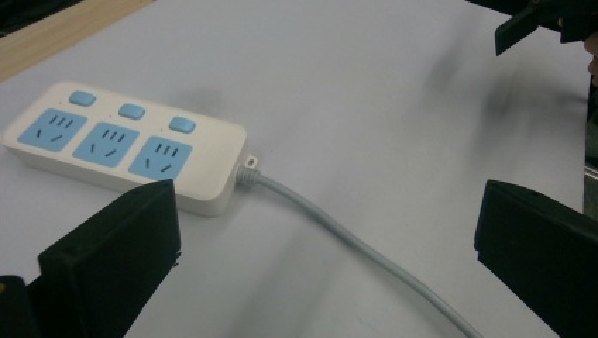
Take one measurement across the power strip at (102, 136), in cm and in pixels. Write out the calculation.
Actual size ≈ 16.6 cm
Opposite edges: (22, 113), (234, 174)
Size in pixels = √((234 − 22)² + (174 − 113)²) = 221 px
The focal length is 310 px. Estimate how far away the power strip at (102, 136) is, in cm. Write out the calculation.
Distance = focal length × actual size ÷ size in pixels = 310 × 16.6 ÷ 221 = 23.3 cm
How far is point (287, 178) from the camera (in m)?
0.255
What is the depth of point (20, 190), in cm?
22.5
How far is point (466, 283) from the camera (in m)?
0.222
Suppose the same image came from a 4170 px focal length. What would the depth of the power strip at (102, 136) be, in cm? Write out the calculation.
Distance = focal length × actual size ÷ size in pixels = 4170 × 16.6 ÷ 221 = 313.2 cm
